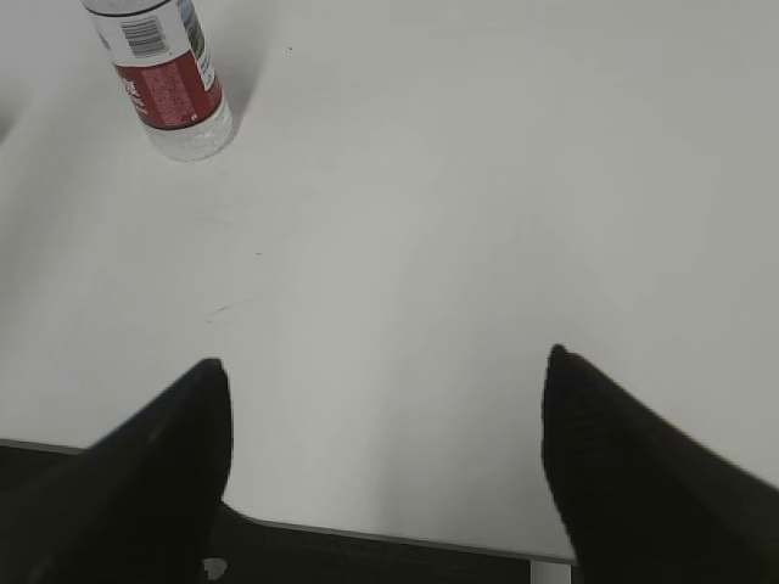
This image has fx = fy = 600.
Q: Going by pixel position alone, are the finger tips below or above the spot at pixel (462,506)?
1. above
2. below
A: 1.
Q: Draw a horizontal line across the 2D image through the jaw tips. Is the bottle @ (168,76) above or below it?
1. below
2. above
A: 2.
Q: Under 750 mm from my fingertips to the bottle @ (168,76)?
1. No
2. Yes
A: 2.
